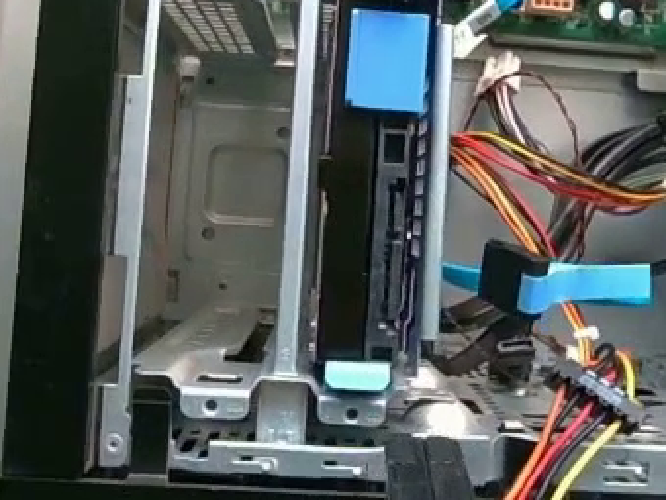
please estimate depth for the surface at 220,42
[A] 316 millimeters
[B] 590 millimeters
[A] 316 millimeters

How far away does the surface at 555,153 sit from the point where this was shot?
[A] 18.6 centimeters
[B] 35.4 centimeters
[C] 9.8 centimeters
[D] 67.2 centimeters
[B] 35.4 centimeters

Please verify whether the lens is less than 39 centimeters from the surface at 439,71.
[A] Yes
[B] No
[A] Yes

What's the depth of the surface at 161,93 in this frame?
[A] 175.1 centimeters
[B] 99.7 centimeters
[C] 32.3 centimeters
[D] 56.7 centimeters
[C] 32.3 centimeters

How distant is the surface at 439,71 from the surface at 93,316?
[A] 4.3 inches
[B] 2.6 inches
[A] 4.3 inches

